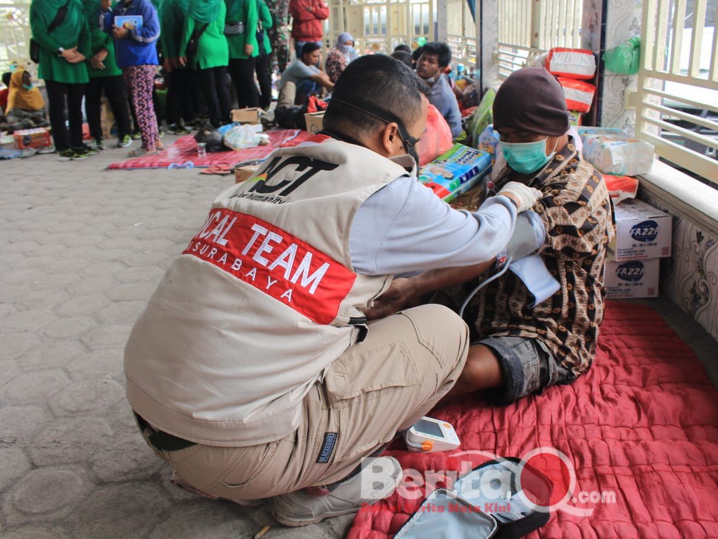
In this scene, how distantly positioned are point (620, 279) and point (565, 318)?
0.95 meters

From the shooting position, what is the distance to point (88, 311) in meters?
3.17

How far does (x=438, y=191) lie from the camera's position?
2.78 m

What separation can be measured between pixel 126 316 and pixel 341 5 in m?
12.7

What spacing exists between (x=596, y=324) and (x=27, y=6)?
11.6m

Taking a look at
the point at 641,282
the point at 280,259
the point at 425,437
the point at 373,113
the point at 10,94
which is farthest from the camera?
the point at 10,94

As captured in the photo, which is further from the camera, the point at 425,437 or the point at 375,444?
the point at 425,437

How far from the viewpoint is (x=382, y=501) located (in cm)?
180

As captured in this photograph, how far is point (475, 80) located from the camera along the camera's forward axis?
6783 millimetres

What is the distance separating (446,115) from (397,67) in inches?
118

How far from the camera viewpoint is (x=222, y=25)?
7.91 metres

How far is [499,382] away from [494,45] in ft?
17.1

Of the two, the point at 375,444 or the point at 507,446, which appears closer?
the point at 375,444

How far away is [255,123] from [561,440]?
680 cm

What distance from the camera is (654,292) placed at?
2963 millimetres

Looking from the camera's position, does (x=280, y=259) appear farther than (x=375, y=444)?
No

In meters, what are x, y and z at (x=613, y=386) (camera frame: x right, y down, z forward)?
(0.96, 0.44, 2.28)

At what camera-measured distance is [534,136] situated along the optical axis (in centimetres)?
218

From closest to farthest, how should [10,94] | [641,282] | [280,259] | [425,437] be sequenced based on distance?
[280,259] → [425,437] → [641,282] → [10,94]

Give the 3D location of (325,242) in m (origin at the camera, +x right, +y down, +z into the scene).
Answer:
(-0.08, -0.06, 1.38)

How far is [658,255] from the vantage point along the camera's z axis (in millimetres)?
2872

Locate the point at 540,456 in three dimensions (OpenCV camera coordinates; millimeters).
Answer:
(587, 603, 1958)

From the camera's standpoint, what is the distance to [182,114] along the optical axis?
9228mm
